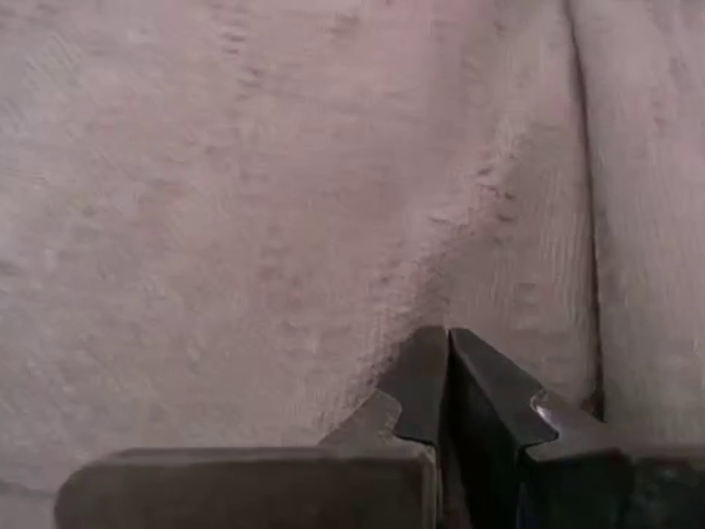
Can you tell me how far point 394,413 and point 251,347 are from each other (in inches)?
2.48

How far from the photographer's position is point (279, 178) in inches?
5.51

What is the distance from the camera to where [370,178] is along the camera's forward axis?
14.1cm

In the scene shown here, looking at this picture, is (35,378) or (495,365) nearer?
(495,365)

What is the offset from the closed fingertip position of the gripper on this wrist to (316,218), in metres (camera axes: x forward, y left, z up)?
(0.028, 0.031, 0.033)

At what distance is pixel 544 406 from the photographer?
6.5 cm

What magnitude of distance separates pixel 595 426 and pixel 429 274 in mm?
68

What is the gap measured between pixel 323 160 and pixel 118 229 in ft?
0.192

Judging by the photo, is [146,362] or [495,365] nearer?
[495,365]

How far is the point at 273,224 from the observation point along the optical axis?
0.440 ft

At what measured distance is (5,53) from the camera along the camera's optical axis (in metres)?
0.150

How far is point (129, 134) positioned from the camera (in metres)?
0.143

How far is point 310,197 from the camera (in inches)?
5.43

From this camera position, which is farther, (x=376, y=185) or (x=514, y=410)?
(x=376, y=185)

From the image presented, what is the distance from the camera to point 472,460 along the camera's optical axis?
0.264 feet

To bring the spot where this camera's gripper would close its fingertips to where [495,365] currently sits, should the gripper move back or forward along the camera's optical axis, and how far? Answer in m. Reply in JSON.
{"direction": "back", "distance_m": 0.025}

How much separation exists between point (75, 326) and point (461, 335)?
3.66 inches

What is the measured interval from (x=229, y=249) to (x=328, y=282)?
0.028 m

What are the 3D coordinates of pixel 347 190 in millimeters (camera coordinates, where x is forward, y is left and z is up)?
(139, 1, 21)

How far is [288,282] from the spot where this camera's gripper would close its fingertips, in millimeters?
46

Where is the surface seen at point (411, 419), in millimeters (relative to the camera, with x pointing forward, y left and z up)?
(64, -8, -21)

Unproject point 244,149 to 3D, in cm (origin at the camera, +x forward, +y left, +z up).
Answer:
(14.3, 3.1, 3.4)

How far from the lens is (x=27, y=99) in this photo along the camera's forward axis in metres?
0.146

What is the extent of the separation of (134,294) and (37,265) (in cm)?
2.6
